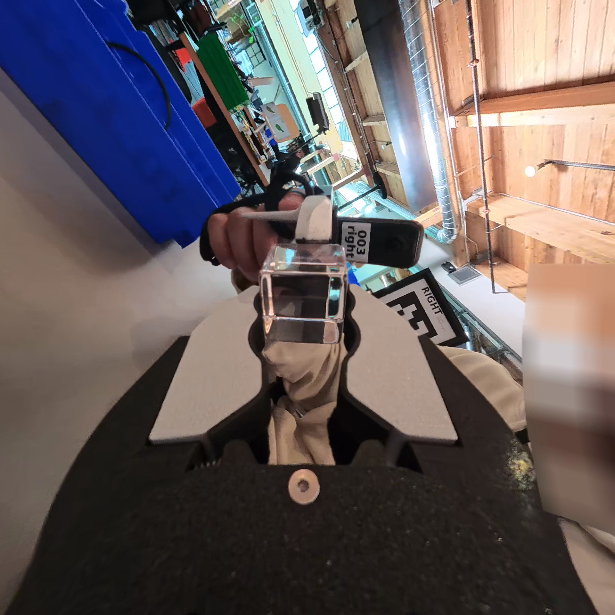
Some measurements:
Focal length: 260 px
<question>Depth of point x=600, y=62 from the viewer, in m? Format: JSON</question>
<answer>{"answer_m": 2.086}</answer>
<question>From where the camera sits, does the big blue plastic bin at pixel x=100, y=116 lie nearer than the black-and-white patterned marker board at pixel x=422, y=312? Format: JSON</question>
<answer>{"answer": true}</answer>
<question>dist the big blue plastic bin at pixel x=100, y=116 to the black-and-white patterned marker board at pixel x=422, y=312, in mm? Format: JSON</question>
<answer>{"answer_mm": 798}</answer>
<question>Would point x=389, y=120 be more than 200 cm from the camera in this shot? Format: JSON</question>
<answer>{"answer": true}</answer>
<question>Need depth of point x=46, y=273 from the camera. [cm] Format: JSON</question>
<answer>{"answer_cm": 20.0}</answer>
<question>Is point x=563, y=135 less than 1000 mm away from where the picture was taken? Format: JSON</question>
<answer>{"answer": false}</answer>
